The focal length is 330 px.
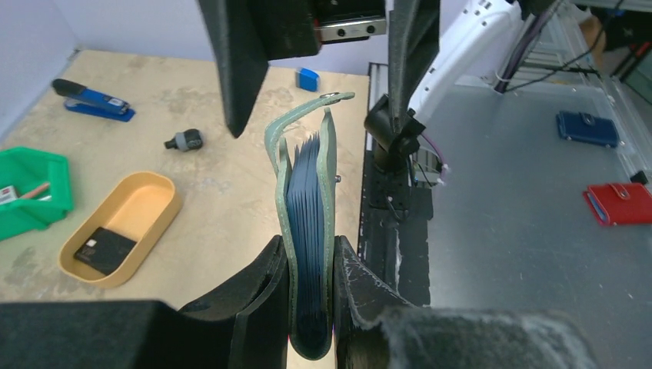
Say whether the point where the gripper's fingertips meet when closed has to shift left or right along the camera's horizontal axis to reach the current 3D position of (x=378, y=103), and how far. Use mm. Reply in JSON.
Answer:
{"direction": "right", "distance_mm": 82}

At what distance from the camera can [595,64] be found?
0.820 meters

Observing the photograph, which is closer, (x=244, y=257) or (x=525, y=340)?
(x=525, y=340)

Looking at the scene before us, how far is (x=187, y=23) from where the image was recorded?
29.31 inches

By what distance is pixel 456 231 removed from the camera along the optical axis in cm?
55.5

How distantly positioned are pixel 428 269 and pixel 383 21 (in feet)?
1.318

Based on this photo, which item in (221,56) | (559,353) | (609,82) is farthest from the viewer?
(609,82)

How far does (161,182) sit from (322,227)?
0.532 m

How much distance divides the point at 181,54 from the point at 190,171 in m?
0.376

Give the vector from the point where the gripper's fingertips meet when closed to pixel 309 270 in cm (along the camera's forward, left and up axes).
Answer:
(-3.3, 0.0, -0.4)

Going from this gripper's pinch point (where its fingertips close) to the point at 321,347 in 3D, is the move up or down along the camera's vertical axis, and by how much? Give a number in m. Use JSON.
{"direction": "down", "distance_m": 0.031}

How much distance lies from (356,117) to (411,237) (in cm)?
29.4

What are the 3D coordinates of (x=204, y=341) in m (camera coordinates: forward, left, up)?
(0.044, 0.017, -0.021)

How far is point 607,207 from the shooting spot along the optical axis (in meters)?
0.565

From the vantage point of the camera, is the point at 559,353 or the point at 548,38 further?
the point at 548,38

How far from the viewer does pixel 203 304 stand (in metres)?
0.072

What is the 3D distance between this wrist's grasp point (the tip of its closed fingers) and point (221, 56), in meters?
0.116

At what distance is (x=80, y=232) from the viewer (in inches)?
19.51

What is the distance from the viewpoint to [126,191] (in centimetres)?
55.9

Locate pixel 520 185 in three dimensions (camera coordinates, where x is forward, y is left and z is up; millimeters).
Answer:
(611, -352, 4)

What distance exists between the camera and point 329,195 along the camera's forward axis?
0.395 ft

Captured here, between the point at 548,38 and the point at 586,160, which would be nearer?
the point at 586,160

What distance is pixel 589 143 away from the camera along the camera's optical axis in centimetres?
67.6

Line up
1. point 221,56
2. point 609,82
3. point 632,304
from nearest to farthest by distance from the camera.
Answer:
point 221,56 < point 632,304 < point 609,82

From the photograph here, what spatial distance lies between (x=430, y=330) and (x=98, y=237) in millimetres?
606

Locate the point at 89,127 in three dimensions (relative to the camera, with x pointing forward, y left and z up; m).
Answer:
(0.661, 0.488, 0.121)

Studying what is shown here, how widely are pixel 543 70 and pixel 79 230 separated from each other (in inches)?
39.56
